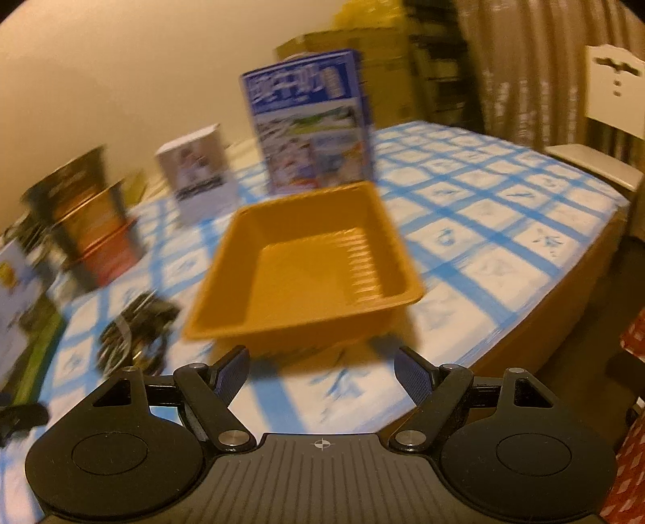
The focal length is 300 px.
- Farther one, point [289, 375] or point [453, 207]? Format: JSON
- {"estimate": "point [453, 207]"}
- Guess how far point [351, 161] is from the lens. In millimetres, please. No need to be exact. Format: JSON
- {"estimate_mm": 546}
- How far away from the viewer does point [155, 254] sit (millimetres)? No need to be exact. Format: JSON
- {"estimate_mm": 550}
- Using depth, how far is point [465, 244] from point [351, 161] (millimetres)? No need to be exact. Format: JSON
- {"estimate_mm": 281}
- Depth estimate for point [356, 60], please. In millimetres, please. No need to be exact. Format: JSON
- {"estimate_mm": 421}
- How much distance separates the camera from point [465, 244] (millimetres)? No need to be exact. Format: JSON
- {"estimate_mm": 379}
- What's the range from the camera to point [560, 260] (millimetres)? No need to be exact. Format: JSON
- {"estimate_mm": 309}
